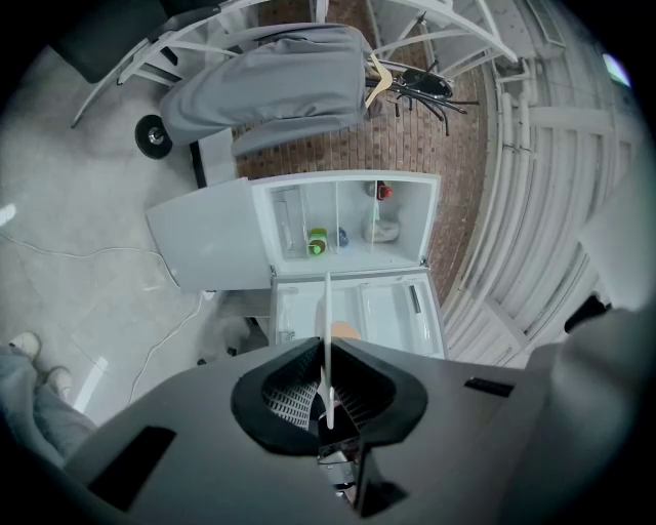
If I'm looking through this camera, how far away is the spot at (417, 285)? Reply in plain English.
Measured from the camera, the spot at (417, 285) is 660 millimeters away.
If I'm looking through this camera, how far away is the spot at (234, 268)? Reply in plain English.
Measured from the camera, the spot at (234, 268) is 663 millimeters away.
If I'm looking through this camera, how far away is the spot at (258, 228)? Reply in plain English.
Measured from the camera, the spot at (258, 228) is 612 millimeters away.
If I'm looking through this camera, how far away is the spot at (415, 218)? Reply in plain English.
Measured from the camera, the spot at (415, 218) is 727 millimeters away.
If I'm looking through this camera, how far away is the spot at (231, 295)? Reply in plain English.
Measured from the camera, the spot at (231, 295) is 1182 millimeters away.
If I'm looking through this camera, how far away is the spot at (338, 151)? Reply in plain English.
Measured from the camera, the spot at (338, 151) is 932 millimeters away.
